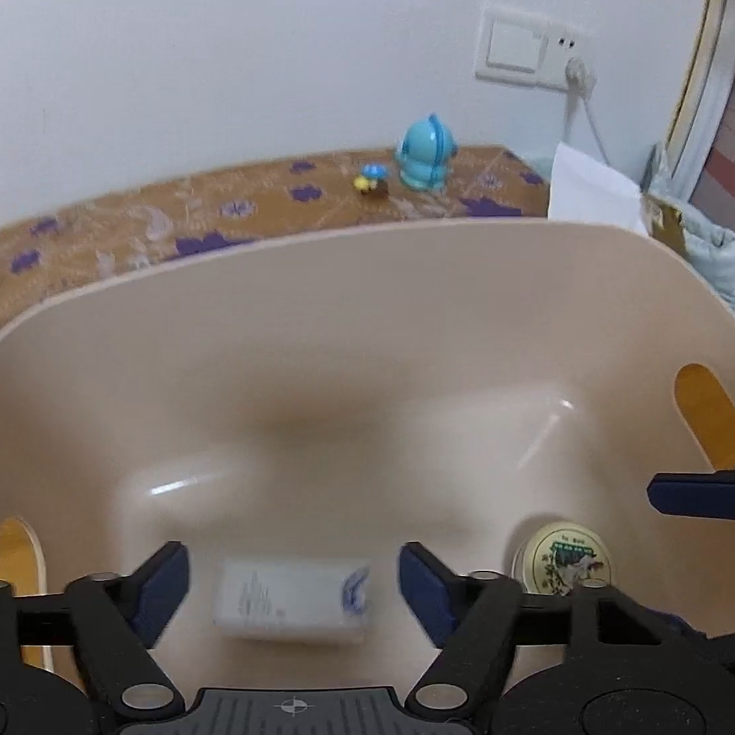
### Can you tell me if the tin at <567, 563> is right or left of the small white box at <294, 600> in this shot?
Right.

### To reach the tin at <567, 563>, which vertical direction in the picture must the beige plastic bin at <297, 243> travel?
Down.

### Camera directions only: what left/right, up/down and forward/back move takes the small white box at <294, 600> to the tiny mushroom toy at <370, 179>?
Right 6.4 cm, then up 28.3 cm, then forward 18.5 cm.

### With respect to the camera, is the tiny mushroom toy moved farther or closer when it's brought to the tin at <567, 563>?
Closer.

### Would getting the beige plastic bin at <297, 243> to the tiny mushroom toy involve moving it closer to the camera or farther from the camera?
Farther.

